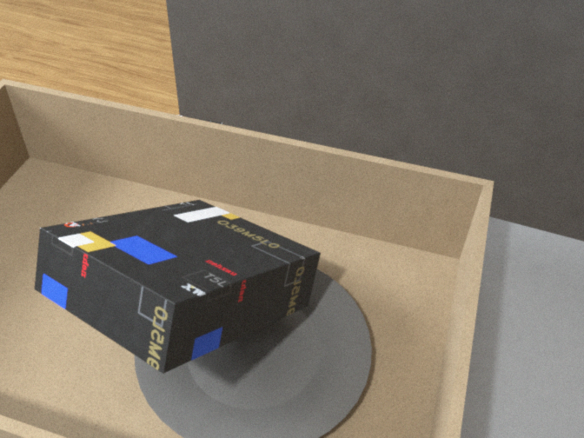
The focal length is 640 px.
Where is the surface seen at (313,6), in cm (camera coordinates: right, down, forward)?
(3.6, -36.2, 109.7)

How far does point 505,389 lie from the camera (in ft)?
2.112

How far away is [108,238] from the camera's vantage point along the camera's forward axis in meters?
0.569

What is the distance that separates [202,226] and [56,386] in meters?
0.213

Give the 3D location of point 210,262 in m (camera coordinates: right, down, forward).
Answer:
(-0.072, 0.039, 0.566)

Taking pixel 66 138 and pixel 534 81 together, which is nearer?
pixel 66 138

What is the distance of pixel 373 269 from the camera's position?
29.30 inches

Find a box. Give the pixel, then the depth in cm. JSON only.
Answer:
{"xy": [174, 278], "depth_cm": 52.0}

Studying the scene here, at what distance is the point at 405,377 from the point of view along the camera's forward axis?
2.120 ft

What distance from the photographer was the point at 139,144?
78.8cm

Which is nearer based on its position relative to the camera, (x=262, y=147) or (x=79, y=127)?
(x=262, y=147)

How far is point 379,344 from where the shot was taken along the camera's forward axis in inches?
26.49

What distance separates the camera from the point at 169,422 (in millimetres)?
587

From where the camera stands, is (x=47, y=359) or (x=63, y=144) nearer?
(x=47, y=359)

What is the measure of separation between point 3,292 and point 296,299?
331 millimetres

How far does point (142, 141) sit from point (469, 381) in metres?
0.462

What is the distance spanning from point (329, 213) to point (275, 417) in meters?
0.264

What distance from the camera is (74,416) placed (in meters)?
0.605
